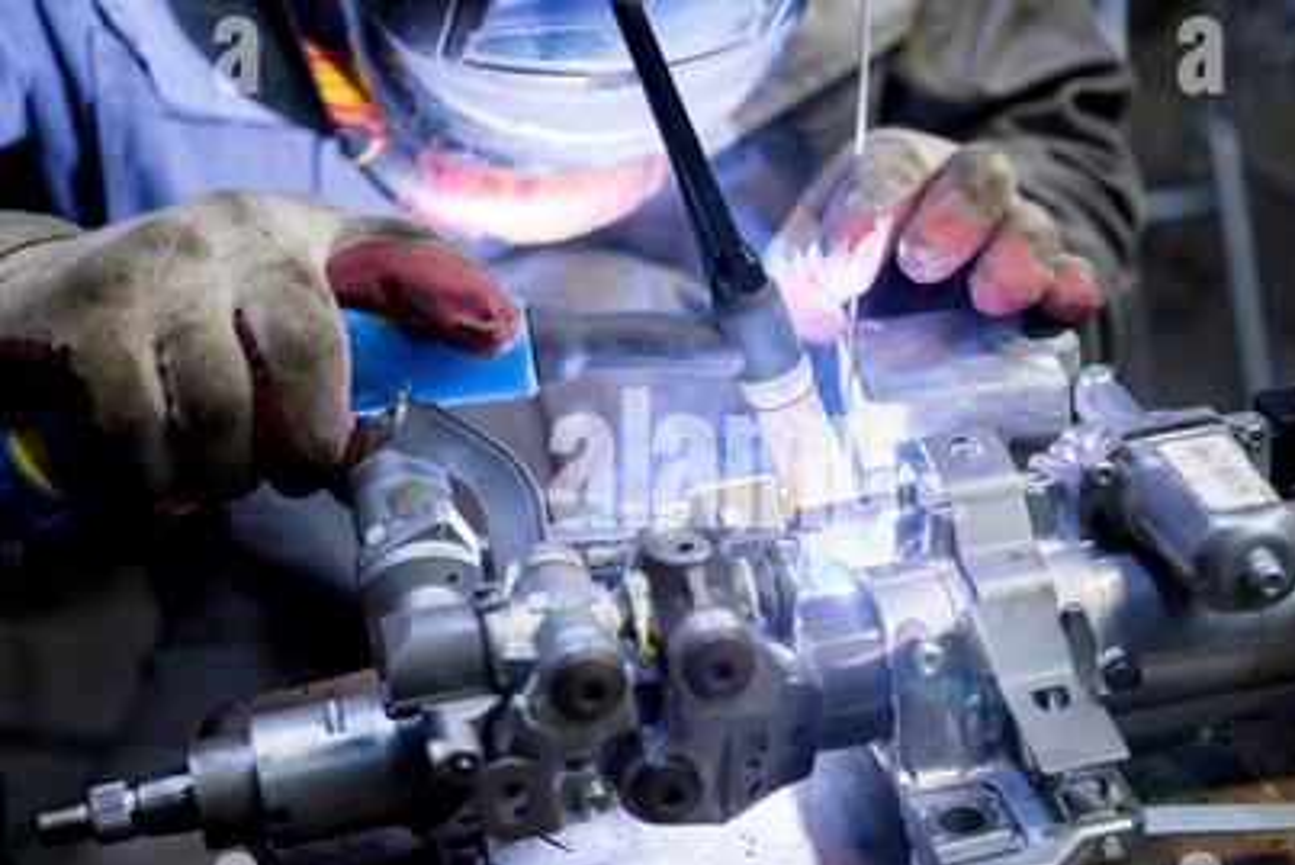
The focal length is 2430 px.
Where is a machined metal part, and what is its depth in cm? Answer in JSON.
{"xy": [1190, 493], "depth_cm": 79.1}
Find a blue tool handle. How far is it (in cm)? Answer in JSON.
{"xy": [428, 368], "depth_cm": 87.7}
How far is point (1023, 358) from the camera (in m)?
0.97
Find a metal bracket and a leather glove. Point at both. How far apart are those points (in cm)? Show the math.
Metal bracket: at (1020, 609), depth ≈ 79.6 cm
Leather glove: at (927, 233), depth ≈ 99.1 cm
Offset across the image ≈ 14.6 cm
Depth offset = 99.1 - 79.6 = 19.5 cm
Total distance = √(offset across the image² + depth offset²) = √(14.6² + 19.5²) = 24.4 cm
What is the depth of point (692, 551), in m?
0.77
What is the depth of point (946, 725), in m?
0.80
